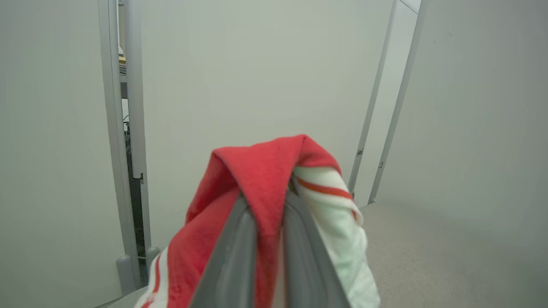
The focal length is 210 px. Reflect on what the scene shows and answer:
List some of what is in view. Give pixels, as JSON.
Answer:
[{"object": "clothing", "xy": [257, 171]}]

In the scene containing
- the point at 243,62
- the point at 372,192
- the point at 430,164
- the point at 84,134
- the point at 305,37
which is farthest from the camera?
the point at 372,192

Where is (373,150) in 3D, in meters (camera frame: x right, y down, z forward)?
(0.527, -0.005, 1.080)

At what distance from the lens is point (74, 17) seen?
393 millimetres

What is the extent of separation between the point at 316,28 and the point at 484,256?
90.6 centimetres

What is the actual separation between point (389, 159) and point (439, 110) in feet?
0.997

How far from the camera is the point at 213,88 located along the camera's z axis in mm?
583

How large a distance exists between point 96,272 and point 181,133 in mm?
466

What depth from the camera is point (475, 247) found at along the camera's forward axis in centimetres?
65.3

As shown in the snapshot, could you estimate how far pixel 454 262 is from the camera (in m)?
0.572

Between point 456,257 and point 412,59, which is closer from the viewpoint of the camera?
point 456,257

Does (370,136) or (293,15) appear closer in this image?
(293,15)

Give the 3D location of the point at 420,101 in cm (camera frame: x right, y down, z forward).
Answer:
(64.6, -21.9, 89.6)

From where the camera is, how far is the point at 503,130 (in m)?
0.668

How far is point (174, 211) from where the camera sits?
64.0cm

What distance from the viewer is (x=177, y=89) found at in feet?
1.762

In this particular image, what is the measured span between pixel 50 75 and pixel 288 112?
61.2 centimetres

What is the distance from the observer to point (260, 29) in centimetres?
59.2
